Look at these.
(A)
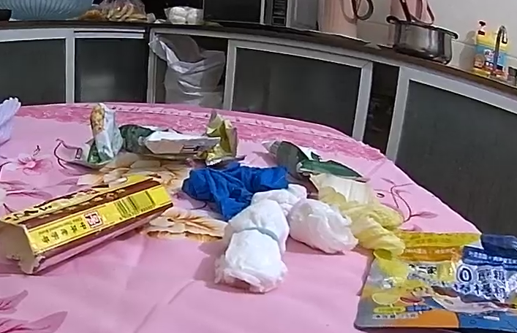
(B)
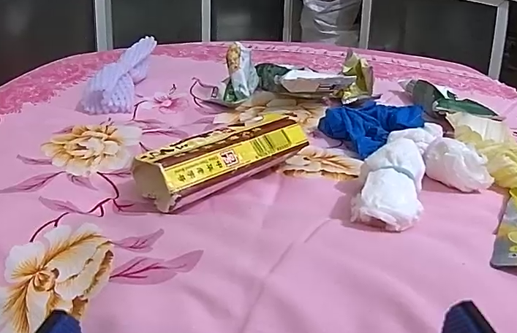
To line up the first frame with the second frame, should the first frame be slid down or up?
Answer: up
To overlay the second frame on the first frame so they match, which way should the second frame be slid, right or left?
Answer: left
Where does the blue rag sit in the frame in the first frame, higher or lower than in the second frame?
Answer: lower
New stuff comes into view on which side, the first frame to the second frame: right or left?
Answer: left
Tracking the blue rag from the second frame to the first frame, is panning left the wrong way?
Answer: no
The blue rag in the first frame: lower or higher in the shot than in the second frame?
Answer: lower
